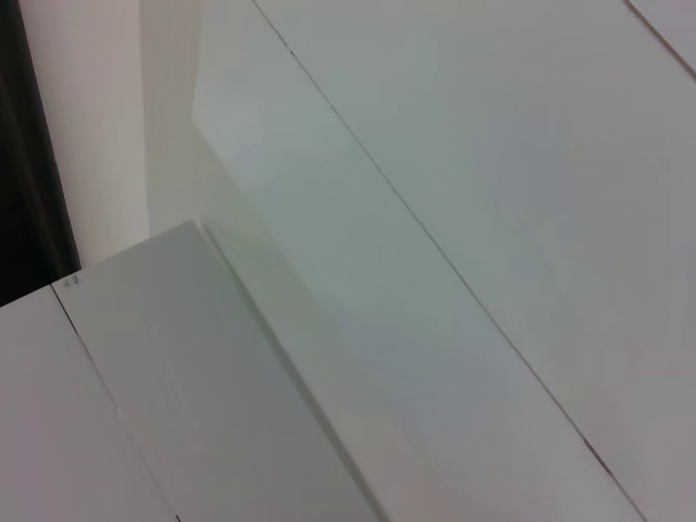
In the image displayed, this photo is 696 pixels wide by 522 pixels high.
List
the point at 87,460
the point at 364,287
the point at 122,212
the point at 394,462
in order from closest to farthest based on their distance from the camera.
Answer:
the point at 364,287 < the point at 394,462 < the point at 87,460 < the point at 122,212

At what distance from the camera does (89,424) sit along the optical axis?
1457 mm

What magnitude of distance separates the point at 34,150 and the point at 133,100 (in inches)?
64.81

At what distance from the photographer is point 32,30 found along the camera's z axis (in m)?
2.181

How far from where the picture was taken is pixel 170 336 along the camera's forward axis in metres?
1.546

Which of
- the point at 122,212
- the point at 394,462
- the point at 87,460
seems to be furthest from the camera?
the point at 122,212

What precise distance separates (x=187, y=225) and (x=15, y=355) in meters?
0.481

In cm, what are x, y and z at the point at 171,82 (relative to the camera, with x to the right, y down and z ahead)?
(-36.4, -36.1, 131.0)

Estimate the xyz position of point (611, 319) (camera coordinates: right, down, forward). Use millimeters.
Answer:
(247, 53, 639)

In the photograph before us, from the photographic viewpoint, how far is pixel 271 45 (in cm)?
91.8

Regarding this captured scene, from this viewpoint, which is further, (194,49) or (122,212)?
(122,212)

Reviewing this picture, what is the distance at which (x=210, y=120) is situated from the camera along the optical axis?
3.979 ft

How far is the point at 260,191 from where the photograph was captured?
1.166 meters

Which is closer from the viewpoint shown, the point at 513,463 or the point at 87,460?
the point at 513,463

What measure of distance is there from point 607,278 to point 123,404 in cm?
118.2

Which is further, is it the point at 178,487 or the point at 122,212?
the point at 122,212

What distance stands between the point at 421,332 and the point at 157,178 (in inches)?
41.23

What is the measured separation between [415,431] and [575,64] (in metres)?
0.690

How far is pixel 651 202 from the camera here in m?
0.551

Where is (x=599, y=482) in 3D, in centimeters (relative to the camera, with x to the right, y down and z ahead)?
(27.8, 24.8, 75.6)

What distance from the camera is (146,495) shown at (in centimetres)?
141.7

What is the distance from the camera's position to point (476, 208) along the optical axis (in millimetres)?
725

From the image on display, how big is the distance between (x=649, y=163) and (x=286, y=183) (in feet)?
2.092
